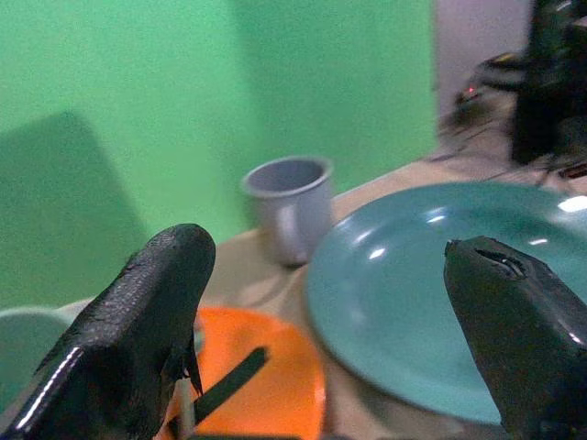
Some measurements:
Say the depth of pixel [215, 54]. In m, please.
0.351 m
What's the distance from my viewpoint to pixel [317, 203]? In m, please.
0.325 m
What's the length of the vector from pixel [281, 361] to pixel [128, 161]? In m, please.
0.236 m
